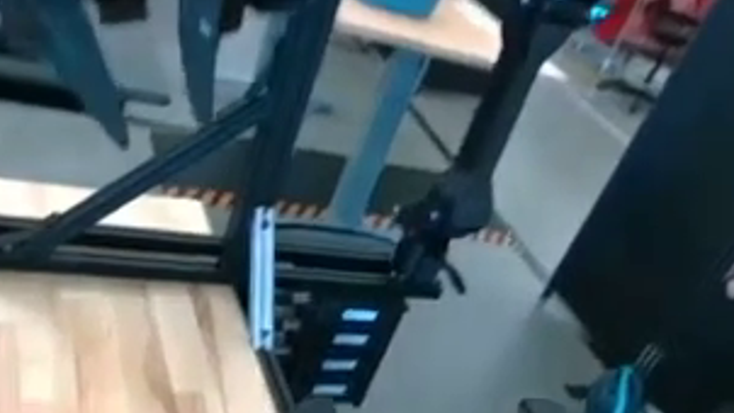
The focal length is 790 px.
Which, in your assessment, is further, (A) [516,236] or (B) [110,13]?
(A) [516,236]

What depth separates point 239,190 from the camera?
868 millimetres

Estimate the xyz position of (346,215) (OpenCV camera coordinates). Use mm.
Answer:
(-81, 39, 3073)

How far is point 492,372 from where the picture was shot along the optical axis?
2.650 m

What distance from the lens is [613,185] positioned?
3.064 m

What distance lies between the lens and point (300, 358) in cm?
99.3

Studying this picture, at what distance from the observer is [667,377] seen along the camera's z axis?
8.935ft

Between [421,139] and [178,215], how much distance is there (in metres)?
3.038

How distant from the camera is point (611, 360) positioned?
295.4 centimetres

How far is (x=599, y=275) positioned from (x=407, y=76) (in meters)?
1.105

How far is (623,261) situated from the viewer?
2977 millimetres

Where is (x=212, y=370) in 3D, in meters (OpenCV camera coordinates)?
(-0.155, 0.165, 0.774)

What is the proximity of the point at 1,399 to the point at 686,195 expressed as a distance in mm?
2557

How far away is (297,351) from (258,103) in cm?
33.9

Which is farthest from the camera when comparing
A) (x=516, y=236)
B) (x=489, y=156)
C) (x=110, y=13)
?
(x=516, y=236)

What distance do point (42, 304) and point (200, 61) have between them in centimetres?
53.9

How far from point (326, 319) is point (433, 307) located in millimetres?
1949

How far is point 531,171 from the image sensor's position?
14.138 feet

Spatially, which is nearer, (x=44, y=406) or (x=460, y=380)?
(x=44, y=406)

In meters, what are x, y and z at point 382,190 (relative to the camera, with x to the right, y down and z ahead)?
(0.064, -0.059, 3.317)

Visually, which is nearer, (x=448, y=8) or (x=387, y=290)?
(x=387, y=290)

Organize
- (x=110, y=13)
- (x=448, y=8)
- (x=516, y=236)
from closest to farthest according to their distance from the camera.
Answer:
(x=110, y=13)
(x=448, y=8)
(x=516, y=236)

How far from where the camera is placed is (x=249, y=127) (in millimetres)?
810
